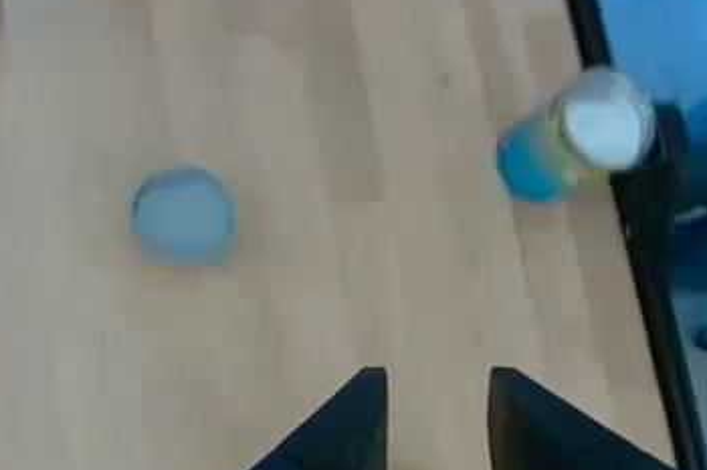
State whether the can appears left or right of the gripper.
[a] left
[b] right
[b] right

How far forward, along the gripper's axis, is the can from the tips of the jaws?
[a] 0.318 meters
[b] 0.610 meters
[a] 0.318 meters

